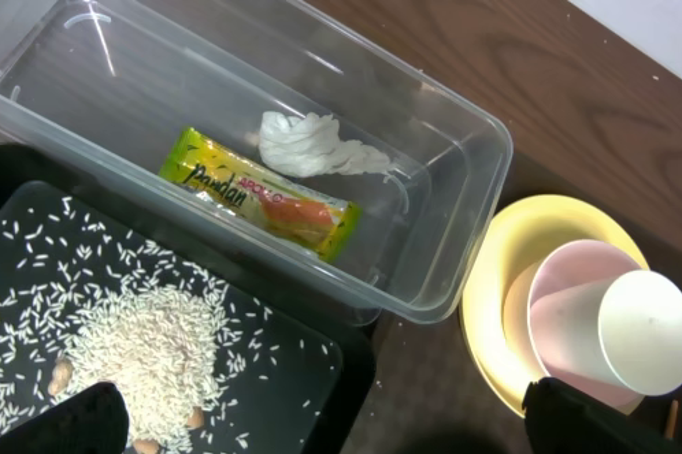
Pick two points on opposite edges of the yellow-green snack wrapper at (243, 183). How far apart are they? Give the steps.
True span ≈ 13.2 cm
Endpoints: (175, 148), (348, 237)
Span in the image = √((348 - 175)² + (237 - 148)²) = 195 px
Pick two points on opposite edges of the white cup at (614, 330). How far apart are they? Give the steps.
True span ≈ 6.6 cm
Endpoints: (602, 281), (630, 388)
Span in the image = √((630 - 602)² + (388 - 281)²) = 111 px
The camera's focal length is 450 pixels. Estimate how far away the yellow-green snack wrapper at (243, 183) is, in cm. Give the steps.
Distance from the camera = focal length × true span / span in the image = 450 × 13.2 / 195 = 30.5 cm
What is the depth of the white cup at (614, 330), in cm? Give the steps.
Distance from the camera = focal length × true span / span in the image = 450 × 6.6 / 111 = 26.8 cm
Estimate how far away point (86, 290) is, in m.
0.285
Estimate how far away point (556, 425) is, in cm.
8.5
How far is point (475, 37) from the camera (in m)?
0.404
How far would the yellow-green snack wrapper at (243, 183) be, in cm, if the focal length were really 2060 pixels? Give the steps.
Distance from the camera = focal length × true span / span in the image = 2060 × 13.2 / 195 = 139.4 cm
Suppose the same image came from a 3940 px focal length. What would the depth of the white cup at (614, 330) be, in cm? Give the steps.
Distance from the camera = focal length × true span / span in the image = 3940 × 6.6 / 111 = 234.3 cm
